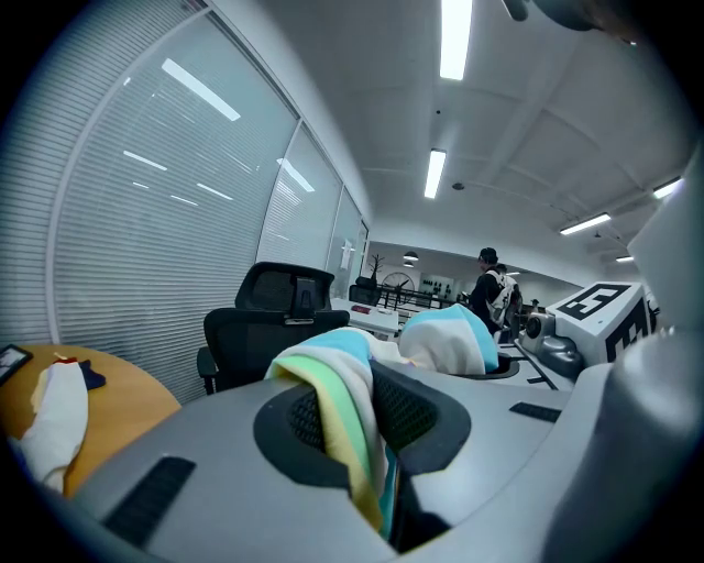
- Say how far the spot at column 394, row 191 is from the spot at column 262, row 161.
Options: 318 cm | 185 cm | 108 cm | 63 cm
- 318 cm
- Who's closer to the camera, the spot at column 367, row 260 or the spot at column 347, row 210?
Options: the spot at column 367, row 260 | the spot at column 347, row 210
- the spot at column 347, row 210
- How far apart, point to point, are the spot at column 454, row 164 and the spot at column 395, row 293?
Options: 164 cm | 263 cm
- 263 cm
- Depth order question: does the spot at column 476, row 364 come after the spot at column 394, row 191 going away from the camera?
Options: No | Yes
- No
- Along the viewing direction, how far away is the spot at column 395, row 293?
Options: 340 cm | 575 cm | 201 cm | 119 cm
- 340 cm
